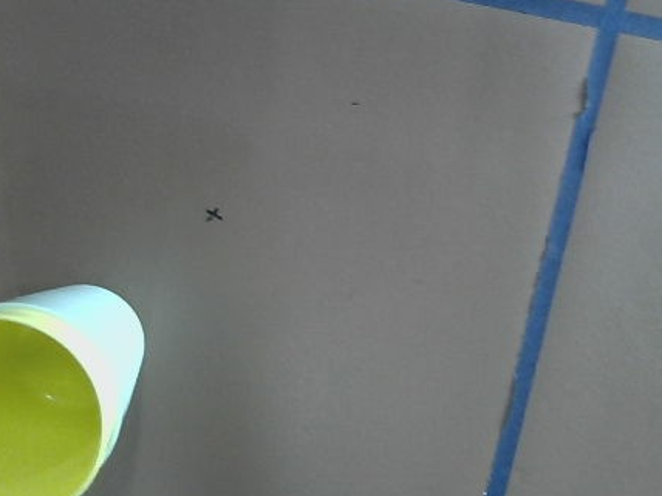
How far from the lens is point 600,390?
14.16 inches

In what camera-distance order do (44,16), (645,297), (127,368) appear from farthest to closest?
(645,297)
(44,16)
(127,368)

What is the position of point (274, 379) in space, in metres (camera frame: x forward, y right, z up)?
(0.354, -0.028, -0.065)

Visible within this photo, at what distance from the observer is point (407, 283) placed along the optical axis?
13.70 inches

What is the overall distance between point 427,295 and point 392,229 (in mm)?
37

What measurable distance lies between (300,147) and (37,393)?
0.168m

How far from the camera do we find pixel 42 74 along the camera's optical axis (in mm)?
327

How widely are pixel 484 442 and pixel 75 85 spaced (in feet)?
0.864

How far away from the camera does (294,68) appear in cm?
33.0

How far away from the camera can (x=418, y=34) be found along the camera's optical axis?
1.079 feet

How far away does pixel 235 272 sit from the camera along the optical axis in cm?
34.5

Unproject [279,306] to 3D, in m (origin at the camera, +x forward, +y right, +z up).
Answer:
(0.348, -0.025, -0.029)

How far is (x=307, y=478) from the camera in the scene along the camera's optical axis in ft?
1.190

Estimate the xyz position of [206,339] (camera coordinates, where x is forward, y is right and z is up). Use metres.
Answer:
(0.349, -0.061, -0.044)

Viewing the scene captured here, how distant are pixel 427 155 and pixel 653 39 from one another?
0.388 feet

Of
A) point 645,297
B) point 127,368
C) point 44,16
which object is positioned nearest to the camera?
point 127,368

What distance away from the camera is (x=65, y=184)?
13.20 inches

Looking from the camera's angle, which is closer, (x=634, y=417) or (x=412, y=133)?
(x=412, y=133)

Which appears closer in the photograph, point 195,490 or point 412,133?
point 412,133

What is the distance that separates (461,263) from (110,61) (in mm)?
190

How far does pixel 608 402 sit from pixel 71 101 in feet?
0.981

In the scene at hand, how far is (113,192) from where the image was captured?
0.337 m
